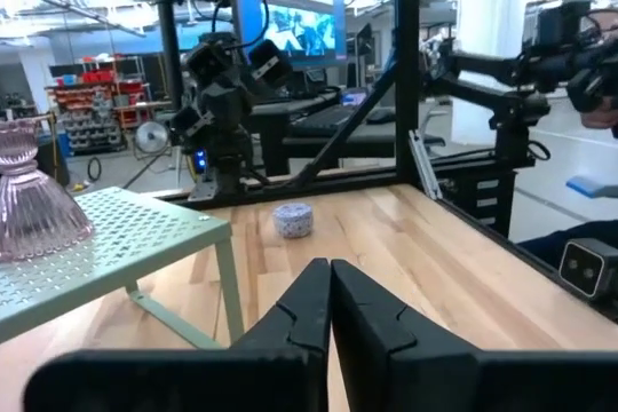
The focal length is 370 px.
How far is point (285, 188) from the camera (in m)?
0.733
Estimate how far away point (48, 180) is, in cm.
27.5
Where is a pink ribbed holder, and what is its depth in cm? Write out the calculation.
Position in the image: (39, 222)
Edges: (17, 120), (45, 254)
Size in the image = √((45 - 17)² + (254 - 120)²) = 137 px
True size ≈ 9.4 cm
Distance from the camera = focal length · true size / size in the image = 370 · 9.4 / 137 = 25.4 cm
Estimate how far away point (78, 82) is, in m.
4.031
